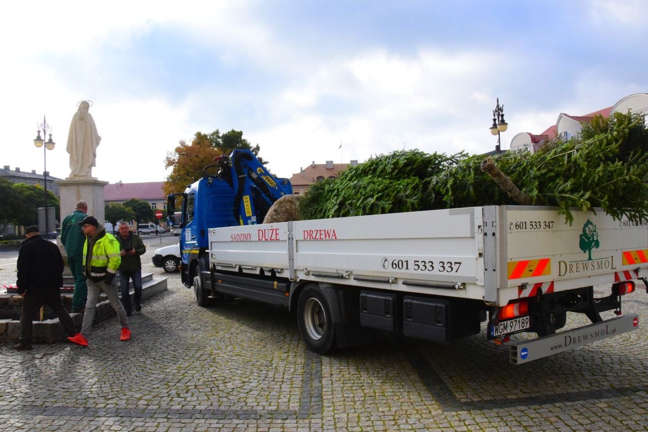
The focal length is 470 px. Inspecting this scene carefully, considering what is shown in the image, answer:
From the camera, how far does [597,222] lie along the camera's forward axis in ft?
14.5

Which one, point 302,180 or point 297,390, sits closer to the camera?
point 297,390

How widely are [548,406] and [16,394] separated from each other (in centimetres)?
481

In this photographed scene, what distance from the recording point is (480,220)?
3.63 meters

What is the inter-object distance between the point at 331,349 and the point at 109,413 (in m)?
2.35

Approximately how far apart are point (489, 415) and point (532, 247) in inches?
54.2

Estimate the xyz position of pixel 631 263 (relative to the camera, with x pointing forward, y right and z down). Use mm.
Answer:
(4812, 3179, 492)

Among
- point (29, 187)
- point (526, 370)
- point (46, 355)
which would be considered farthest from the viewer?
point (29, 187)

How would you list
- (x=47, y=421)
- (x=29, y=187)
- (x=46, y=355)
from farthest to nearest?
(x=29, y=187), (x=46, y=355), (x=47, y=421)

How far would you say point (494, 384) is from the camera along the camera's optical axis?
438 cm

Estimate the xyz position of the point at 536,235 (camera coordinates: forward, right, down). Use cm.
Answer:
(383, 175, 16)

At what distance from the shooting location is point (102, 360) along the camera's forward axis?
5516 mm

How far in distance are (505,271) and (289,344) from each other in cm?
339

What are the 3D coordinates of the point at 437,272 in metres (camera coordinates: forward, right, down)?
(4.01, 0.98, 0.48)

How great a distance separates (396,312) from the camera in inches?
175

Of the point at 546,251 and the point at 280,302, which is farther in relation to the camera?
the point at 280,302

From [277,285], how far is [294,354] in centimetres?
99

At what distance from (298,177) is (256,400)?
7017 centimetres

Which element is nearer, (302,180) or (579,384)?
(579,384)

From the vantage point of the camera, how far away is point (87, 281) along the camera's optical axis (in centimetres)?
649

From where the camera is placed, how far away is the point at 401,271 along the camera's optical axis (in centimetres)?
433

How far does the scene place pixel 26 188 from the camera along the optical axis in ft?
199

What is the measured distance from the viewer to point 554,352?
399cm
